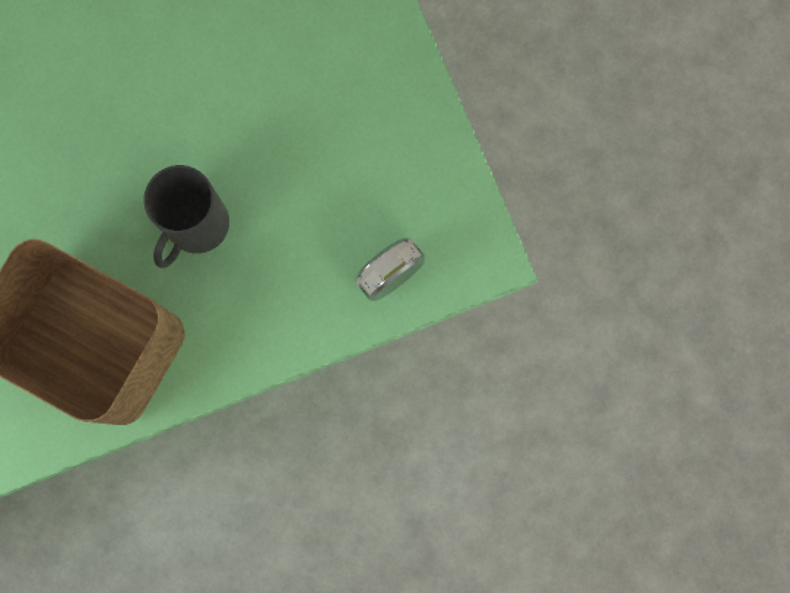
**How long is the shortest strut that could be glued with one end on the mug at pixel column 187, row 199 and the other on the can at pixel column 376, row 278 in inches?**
approximately 6.9 in

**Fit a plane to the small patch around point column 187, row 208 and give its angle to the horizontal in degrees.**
approximately 0 degrees

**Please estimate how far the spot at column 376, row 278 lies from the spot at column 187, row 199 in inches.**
approximately 10.8 in

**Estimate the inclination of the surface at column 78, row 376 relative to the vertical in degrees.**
approximately 90 degrees

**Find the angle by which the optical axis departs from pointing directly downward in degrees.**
approximately 10 degrees

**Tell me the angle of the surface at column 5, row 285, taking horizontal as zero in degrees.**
approximately 90 degrees

